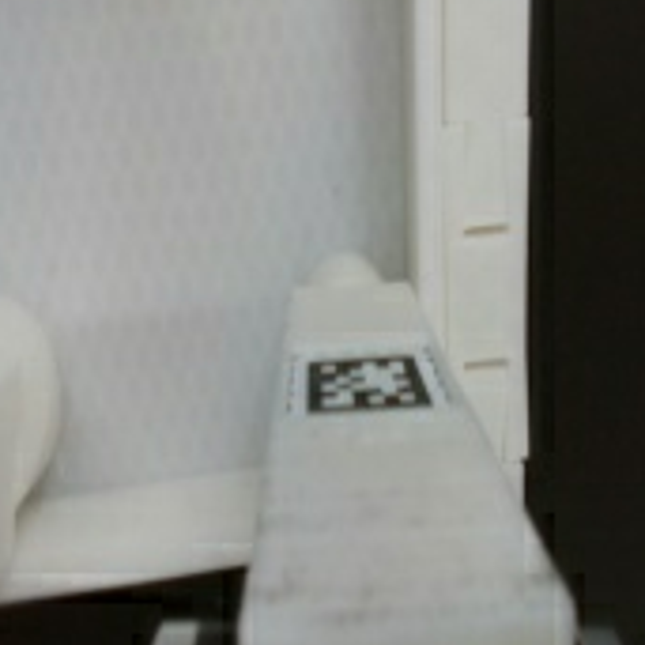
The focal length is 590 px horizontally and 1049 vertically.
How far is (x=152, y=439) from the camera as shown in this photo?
188 millimetres

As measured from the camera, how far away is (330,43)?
0.174 meters

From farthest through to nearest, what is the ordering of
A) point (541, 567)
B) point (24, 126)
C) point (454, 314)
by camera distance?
point (24, 126) > point (454, 314) > point (541, 567)

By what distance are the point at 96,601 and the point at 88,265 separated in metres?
0.062

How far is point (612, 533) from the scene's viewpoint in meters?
0.193

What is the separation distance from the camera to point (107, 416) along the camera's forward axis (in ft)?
0.615

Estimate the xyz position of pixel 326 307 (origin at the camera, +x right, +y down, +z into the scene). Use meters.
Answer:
(0.001, -0.002, 0.130)

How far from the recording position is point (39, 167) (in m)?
0.179

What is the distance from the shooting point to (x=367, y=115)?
177 millimetres

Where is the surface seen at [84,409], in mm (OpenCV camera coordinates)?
(-73, 15, 187)

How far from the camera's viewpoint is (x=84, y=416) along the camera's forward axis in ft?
0.614

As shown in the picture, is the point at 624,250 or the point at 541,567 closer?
the point at 541,567

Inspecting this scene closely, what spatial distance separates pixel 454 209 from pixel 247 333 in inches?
2.68

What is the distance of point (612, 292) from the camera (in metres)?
0.183

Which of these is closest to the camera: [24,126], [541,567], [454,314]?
[541,567]

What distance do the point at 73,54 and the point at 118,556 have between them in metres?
0.081

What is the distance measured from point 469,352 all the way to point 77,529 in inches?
4.46

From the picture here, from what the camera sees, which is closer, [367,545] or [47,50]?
[367,545]

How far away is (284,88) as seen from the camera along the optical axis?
17.6 cm

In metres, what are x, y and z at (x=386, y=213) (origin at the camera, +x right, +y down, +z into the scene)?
(0.019, -0.019, 0.180)

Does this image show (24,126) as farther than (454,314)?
Yes

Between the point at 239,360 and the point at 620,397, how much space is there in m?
0.121

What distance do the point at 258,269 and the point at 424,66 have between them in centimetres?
6.2
